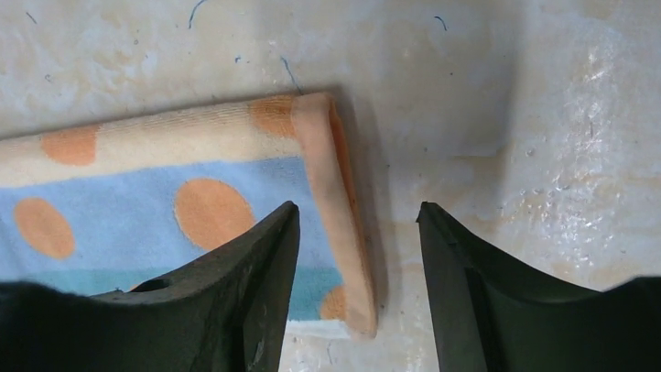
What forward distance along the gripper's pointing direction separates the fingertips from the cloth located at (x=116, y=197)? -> 4.1 cm
